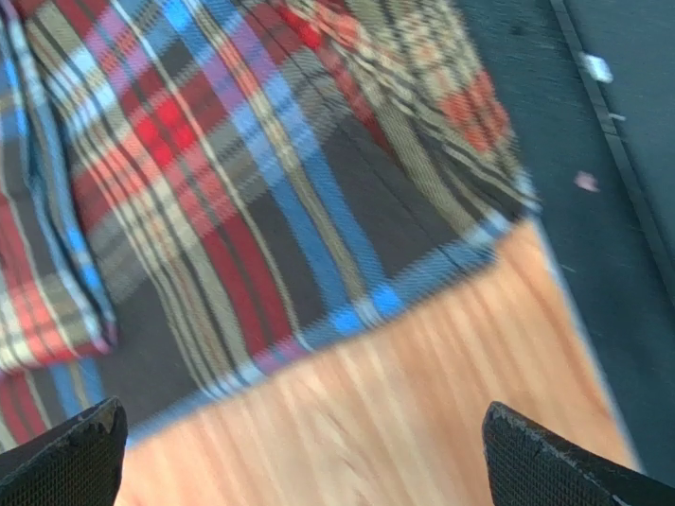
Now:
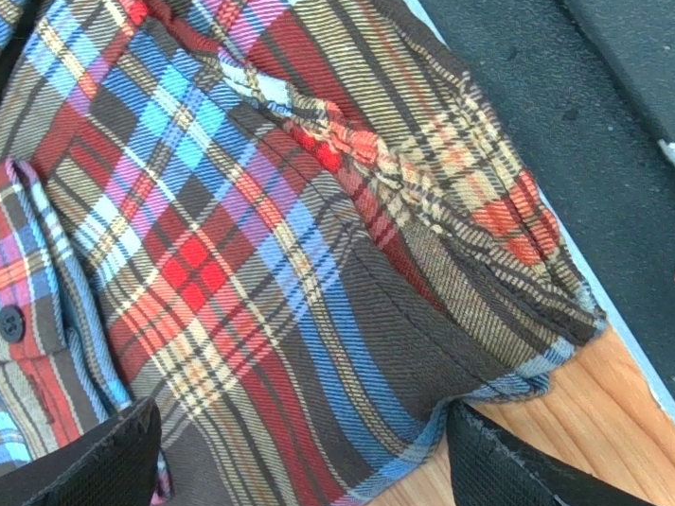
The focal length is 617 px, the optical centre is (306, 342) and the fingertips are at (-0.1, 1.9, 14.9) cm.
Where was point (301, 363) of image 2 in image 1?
[272, 224]
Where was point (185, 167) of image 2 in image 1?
[170, 28]
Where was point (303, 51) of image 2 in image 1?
out of view
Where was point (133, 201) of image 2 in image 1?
[114, 56]
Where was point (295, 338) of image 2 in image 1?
[267, 200]
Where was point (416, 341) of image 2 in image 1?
[392, 206]
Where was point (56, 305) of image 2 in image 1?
[23, 149]
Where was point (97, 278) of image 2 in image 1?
[66, 128]
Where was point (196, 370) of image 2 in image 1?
[157, 226]
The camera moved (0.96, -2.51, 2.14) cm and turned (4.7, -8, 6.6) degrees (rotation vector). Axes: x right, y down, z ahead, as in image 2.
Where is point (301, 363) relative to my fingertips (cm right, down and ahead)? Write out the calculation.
Same point in image 1: (272, 224)
Lens distortion: small
Without the rotation = (272, 224) rotated by (-4.7, 8, -6.6) degrees = (348, 275)
Parallax in y = 275 − 363 = -88 px
Pixels from centre = 275 − 342 = -67 px
Depth = (focal length × move down − pixels from centre × move ahead) ÷ parallax = (617 × (-2.51) − (-67) × 2.14) ÷ (-88) = (-1548.67 − (-143.38)) ÷ (-88) = -1405.29 ÷ (-88) = 16.0 cm
Right of the camera = (x − centre x) × depth ÷ focal length = (301 − 306) × 16.0 ÷ 617 = -0.1 cm
Down from the camera = (y − centre y) × depth ÷ focal length = (363 − 342) × 16.0 ÷ 617 = 0.5 cm
From the fingertips = (right, down, depth) − fingertips = (-0.1, 0.5, 16.0) − (-0.1, 1.9, 14.9) = (0.0, -1.4, 1.1) cm
Between the fingers? no
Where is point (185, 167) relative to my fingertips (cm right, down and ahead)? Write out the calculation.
Same point in image 1: (170, 28)
Lens distortion: small
Without the rotation = (170, 28) rotated by (-4.7, 8, -6.6) degrees = (231, 107)
Parallax in y = 107 − 167 = -60 px
Pixels from centre = 107 − 342 = -235 px
Depth = (focal length × move down − pixels from centre × move ahead) ÷ parallax = (617 × (-2.51) − (-235) × 2.14) ÷ (-60) = (-1548.67 − (-502.9)) ÷ (-60) = -1045.77 ÷ (-60) = 17.4 cm
Right of the camera = (x − centre x) × depth ÷ focal length = (185 − 306) × 17.4 ÷ 617 = -3.4 cm
Down from the camera = (y − centre y) × depth ÷ focal length = (167 − 342) × 17.4 ÷ 617 = -4.9 cm
From the fingertips = (right, down, depth) − fingertips = (-3.4, -4.9, 17.4) − (-0.1, 1.9, 14.9) = (-3.3, -6.8, 2.5) cm
Between the fingers? no
